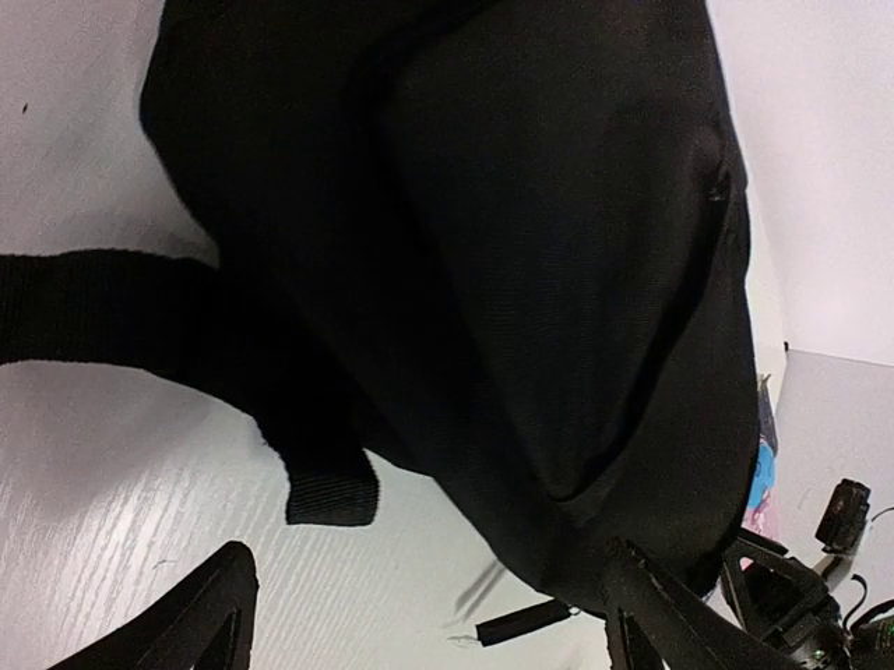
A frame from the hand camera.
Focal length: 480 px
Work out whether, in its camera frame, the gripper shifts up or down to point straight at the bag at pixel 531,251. Up
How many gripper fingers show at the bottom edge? Two gripper fingers show at the bottom edge.
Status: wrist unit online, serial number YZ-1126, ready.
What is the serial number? It's YZ-1126.
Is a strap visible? Yes, on the left.
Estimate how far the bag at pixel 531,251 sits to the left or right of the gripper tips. Right by 3.5 cm
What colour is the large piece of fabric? The large piece of fabric is black.
